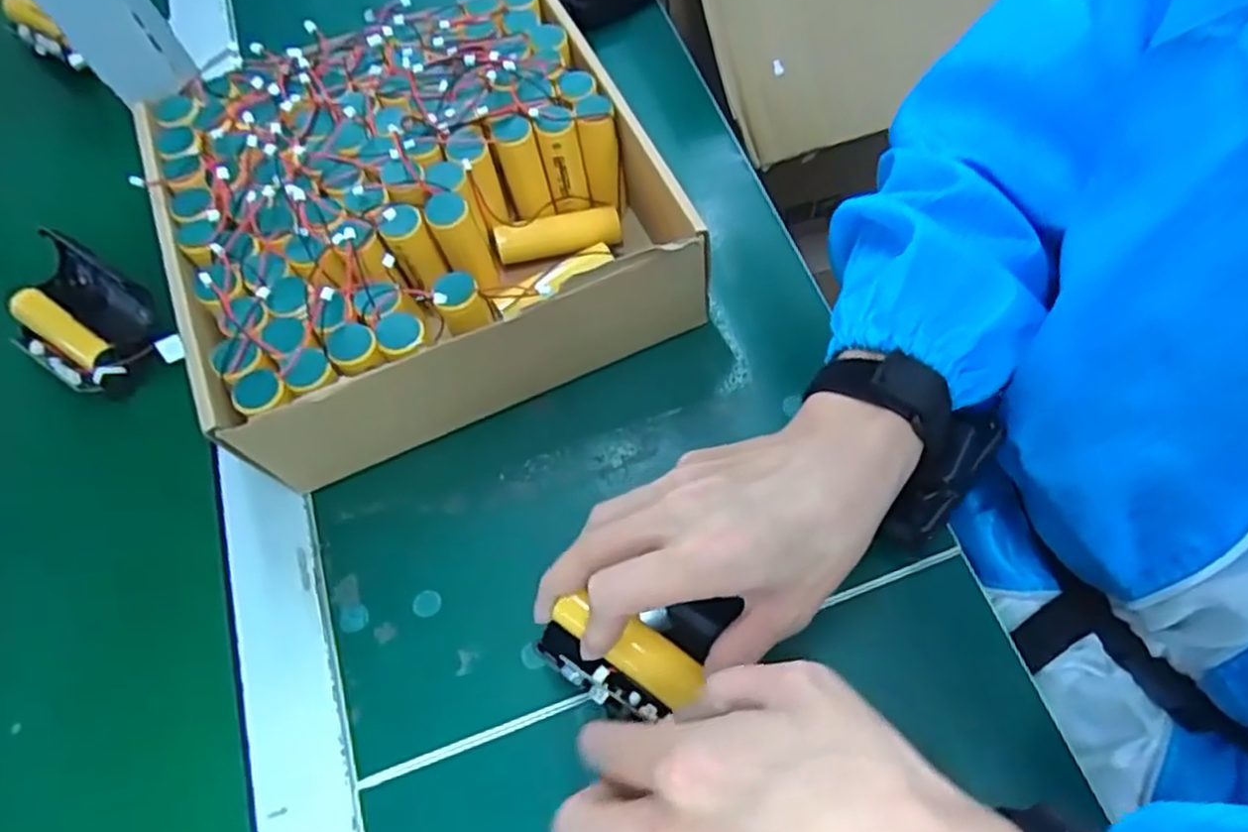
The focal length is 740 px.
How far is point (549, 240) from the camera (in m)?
0.412
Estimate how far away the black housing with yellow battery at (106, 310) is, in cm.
40.1
